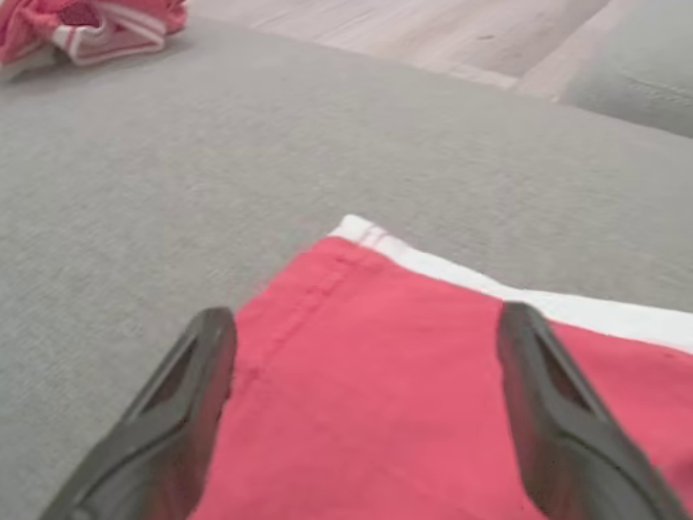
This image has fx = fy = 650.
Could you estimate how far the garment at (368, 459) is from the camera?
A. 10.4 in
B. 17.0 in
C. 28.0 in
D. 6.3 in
D. 6.3 in

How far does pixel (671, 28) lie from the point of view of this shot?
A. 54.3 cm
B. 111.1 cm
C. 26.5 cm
A. 54.3 cm

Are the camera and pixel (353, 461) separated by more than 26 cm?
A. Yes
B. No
B. No

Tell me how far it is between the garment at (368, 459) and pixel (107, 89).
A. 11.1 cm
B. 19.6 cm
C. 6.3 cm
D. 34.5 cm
D. 34.5 cm

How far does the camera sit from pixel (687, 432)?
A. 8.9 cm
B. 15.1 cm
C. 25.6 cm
B. 15.1 cm

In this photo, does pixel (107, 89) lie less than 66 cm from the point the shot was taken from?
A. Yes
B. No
A. Yes

